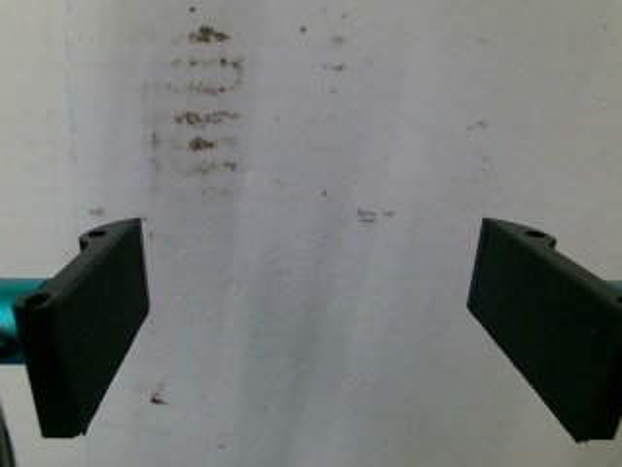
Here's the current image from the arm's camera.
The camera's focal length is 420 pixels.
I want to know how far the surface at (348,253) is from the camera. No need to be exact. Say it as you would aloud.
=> One hundred ninety-six millimetres
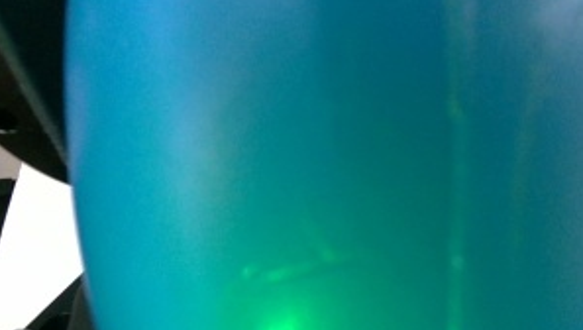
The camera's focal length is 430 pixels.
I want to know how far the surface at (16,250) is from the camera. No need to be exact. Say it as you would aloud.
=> Two hundred sixty-three millimetres
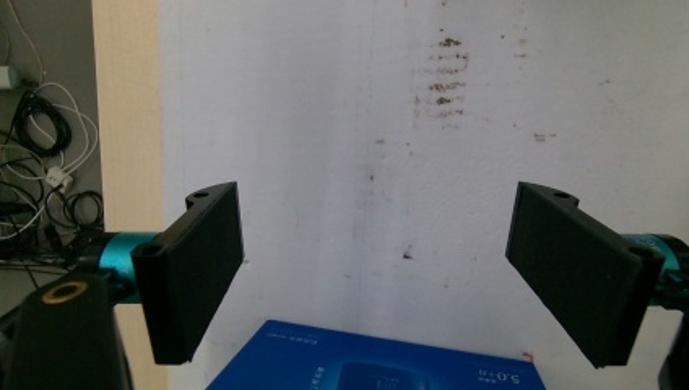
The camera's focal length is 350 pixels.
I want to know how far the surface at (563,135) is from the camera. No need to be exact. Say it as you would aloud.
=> Two hundred seventy-four millimetres
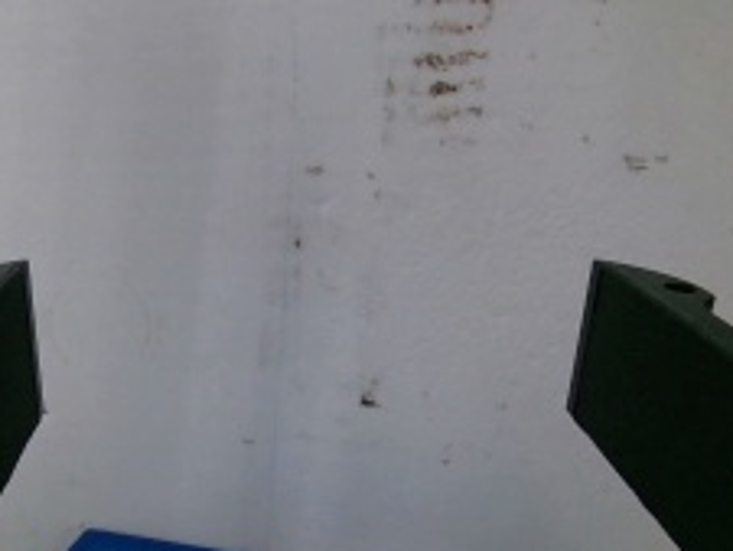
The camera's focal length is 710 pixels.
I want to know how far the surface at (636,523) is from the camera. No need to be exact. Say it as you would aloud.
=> Three hundred twenty-one millimetres
